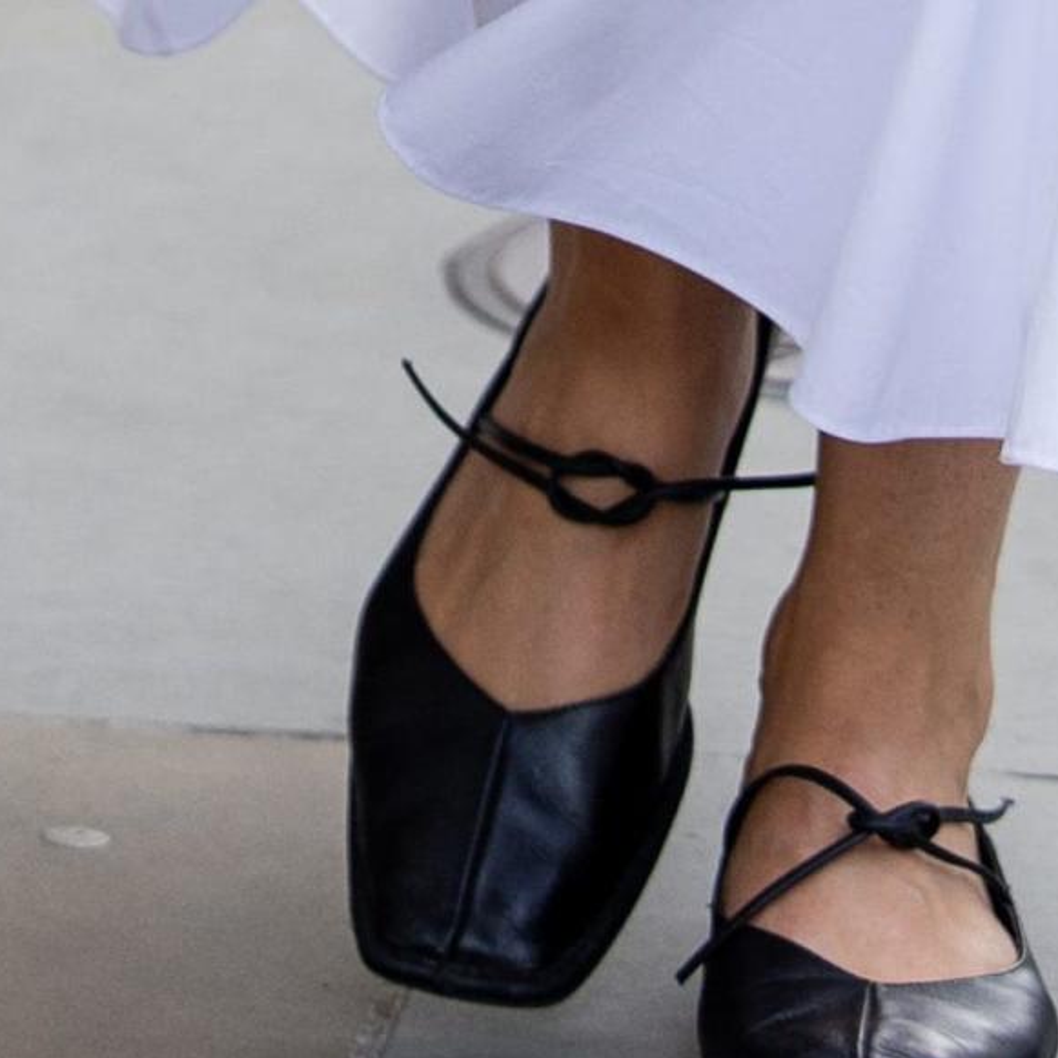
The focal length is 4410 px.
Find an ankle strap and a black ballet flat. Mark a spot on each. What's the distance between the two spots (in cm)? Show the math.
Ankle strap: at (592, 467), depth: about 127.5 cm
Black ballet flat: at (503, 782), depth: about 126.4 cm
Difference in the image plane: about 9.4 cm
Depth difference = 127.5 - 126.4 = 1.1 cm
Distance = sqrt(difference in the image plane^2 + depth difference^2) = sqrt(9.4^2 + 1.1^2) = 9.5 cm
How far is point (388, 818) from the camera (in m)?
1.273
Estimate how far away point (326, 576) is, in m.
1.655
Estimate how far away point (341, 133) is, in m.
2.310
